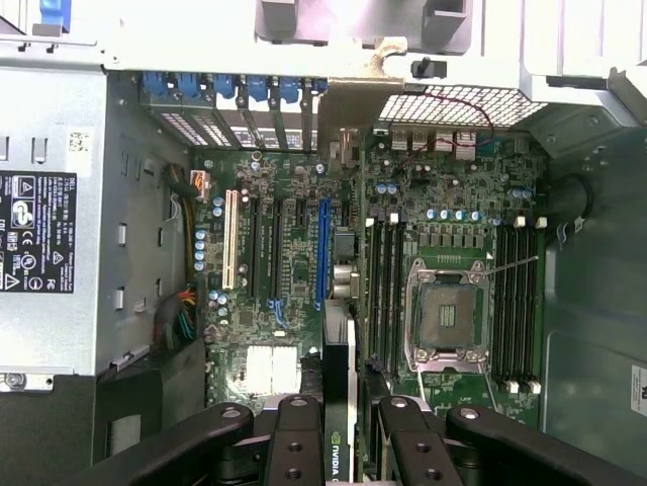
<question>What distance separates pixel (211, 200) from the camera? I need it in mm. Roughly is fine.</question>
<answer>It's 357 mm away.</answer>
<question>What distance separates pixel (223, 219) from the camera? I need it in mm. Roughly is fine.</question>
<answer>It's 356 mm away.</answer>
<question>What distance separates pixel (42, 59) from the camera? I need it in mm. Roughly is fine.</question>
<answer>It's 207 mm away.</answer>
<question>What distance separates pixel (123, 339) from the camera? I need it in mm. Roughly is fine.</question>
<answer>It's 242 mm away.</answer>
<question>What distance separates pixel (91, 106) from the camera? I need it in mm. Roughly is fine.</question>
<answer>It's 211 mm away.</answer>
